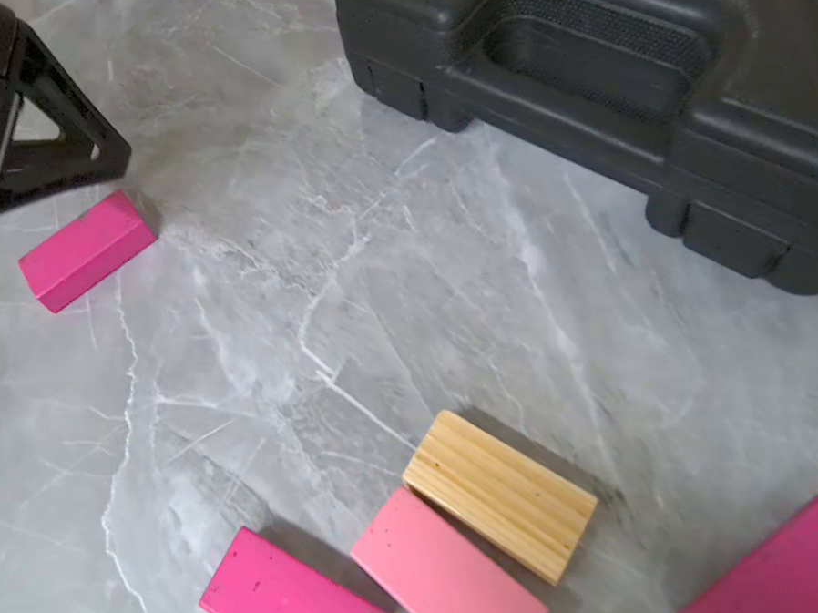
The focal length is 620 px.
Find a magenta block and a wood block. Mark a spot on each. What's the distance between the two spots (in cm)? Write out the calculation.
Magenta block: pixel (105, 236), depth ≈ 29.3 cm
Wood block: pixel (530, 509), depth ≈ 20.6 cm
Gap across the image ≈ 20.4 cm
Depth gap = 29.3 - 20.6 = 8.7 cm
Straight-line distance = sqrt(gap across the image^2 + depth gap^2) = sqrt(20.4^2 + 8.7^2) = 22.2 cm
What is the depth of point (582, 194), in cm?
27.1
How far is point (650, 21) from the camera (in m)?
0.230
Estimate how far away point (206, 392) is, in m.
0.264
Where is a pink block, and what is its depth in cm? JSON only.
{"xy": [809, 586], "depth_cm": 17.9}
